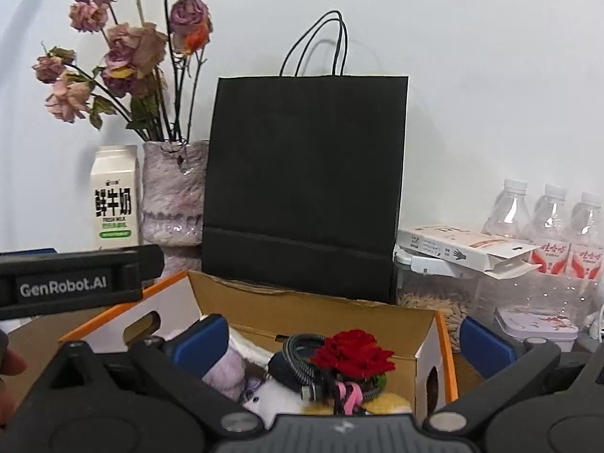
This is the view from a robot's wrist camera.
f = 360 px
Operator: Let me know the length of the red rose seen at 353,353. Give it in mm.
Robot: 57mm
